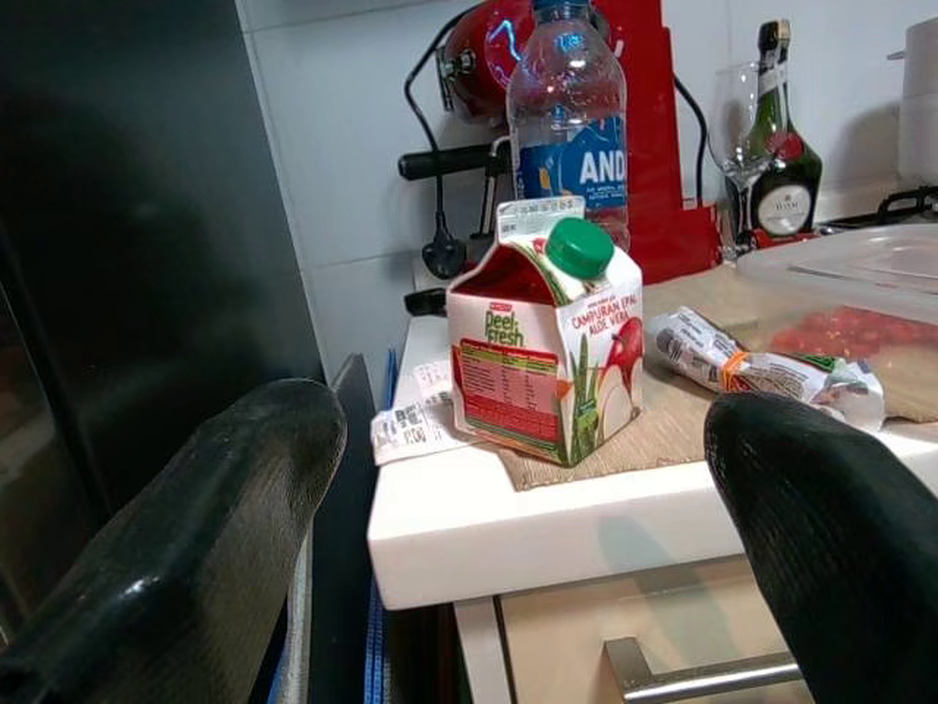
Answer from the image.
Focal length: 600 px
need width of the juice carton
I need it in m.
0.085
Which of these two is further from the camera: the dark bottle, the red coffee machine?
dark bottle
how far away is the juice carton from the camera in this shot
I need it in m.
0.230
